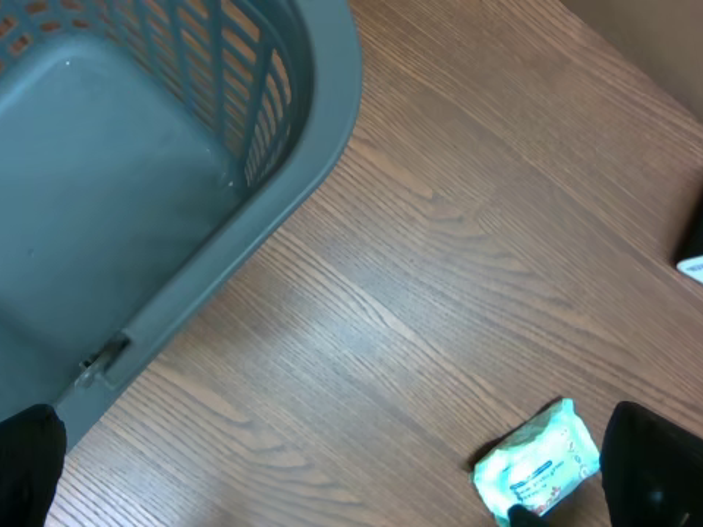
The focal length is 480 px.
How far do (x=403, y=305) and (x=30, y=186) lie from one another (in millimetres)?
366

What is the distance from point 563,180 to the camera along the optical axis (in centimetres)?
51.3

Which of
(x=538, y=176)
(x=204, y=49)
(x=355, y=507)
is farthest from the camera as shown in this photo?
(x=538, y=176)

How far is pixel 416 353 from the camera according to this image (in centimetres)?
47.3

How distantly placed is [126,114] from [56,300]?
183 mm

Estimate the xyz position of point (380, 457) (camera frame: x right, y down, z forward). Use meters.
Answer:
(0.027, 0.188, 0.461)

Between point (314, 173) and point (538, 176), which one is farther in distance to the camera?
point (538, 176)

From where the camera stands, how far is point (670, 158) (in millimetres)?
537

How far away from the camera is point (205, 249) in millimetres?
169

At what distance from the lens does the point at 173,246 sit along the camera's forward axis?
432 mm

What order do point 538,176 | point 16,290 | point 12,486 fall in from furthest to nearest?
point 538,176 → point 16,290 → point 12,486

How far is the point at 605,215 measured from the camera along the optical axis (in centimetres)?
51.9

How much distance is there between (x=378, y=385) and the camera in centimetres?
46.4

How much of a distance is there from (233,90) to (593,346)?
0.43 metres

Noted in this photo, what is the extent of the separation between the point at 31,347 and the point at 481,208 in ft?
1.47

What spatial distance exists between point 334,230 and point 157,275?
172 millimetres

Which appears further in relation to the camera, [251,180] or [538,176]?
[538,176]

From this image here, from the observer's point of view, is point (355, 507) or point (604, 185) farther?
point (604, 185)

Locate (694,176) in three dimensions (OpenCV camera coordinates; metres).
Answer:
(0.373, -0.095, 0.542)

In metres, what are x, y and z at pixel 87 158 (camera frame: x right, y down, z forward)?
(-0.244, -0.097, 0.422)

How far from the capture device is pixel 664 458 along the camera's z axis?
8.2cm

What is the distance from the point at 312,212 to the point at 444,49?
0.22 metres

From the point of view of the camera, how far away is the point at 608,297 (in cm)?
51.4
